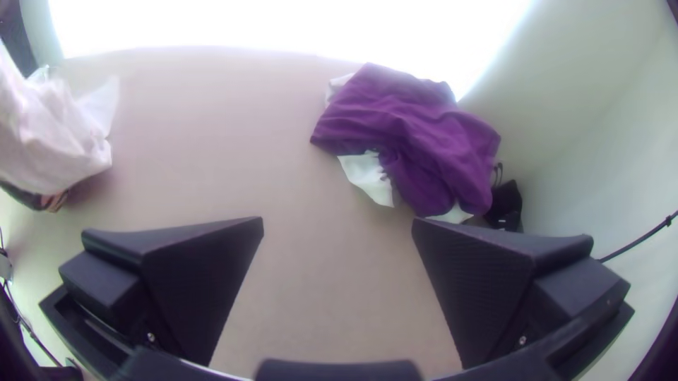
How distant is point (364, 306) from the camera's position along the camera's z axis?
262mm

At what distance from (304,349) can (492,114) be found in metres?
1.034

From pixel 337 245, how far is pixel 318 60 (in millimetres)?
384

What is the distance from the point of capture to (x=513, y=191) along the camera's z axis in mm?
1341

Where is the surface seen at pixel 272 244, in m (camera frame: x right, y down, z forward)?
(-0.084, 0.103, 0.281)

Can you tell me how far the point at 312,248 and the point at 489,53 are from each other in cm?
79.4

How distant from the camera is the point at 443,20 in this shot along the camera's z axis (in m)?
0.580

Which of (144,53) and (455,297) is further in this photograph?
(144,53)

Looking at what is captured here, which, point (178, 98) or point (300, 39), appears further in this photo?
point (300, 39)

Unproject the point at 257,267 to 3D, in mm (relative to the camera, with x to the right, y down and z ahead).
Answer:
(-99, 128, 261)

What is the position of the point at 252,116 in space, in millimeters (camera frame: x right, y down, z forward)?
(-144, -74, 378)

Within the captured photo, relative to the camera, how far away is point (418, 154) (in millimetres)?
307

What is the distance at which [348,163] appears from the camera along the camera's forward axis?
0.356 meters

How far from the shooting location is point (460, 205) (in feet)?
0.997

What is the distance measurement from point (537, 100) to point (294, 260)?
1.084 meters

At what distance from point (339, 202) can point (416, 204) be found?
0.105m

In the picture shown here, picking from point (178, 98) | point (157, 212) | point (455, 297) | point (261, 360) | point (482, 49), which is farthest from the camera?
point (482, 49)

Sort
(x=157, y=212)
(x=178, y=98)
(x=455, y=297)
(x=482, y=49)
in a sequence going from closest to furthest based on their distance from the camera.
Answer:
(x=455, y=297) < (x=157, y=212) < (x=178, y=98) < (x=482, y=49)

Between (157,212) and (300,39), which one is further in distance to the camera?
(300,39)

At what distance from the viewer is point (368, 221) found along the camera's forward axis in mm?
326

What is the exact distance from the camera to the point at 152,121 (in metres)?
0.329

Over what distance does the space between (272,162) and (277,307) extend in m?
0.200

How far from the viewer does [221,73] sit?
418 millimetres
